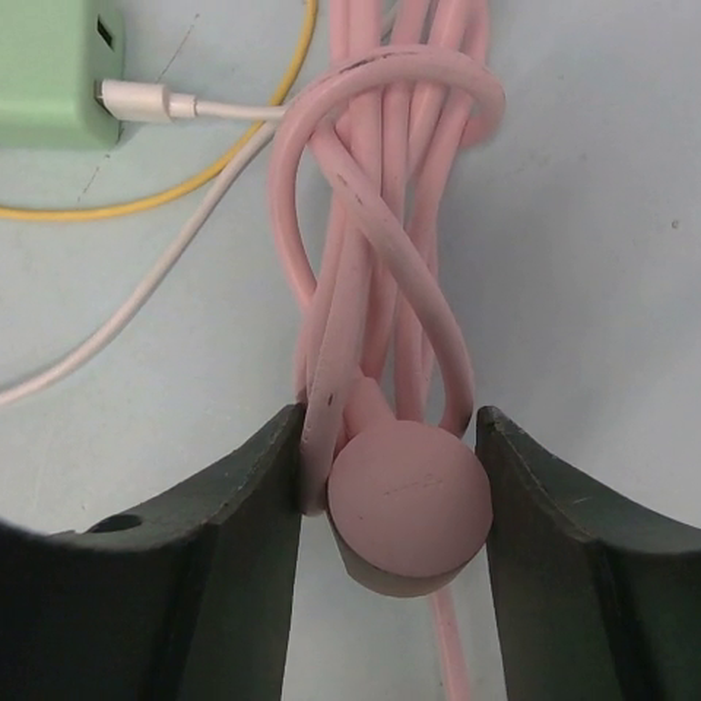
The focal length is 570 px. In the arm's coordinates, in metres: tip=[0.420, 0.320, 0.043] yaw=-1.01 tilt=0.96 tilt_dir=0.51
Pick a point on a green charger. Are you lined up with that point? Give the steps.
Green charger: pixel (13, 69)
Spot straight below the gripper: (393, 419)
Error right in the picture ≈ -0.094 m
Error up in the picture ≈ 0.086 m
Picture right, in the arm's axes = (cos(yaw), sin(yaw)) = (cos(-1.01), sin(-1.01)) = (0.532, -0.847)
Picture up, in the arm's axes = (-sin(yaw), cos(yaw)) = (0.847, 0.532)
Move = error right * picture right + error up * picture up = -0.094 * (0.532, -0.847) + 0.086 * (0.847, 0.532) = (0.023, 0.125) m
Target = tip + move = (0.420, 0.320) + (0.023, 0.125) = (0.443, 0.445) m
Length of the move = sqrt(0.023^2 + 0.125^2) = 0.127 m
Lined up (within 0.02 m)? 0.127 >= 0.02, so no
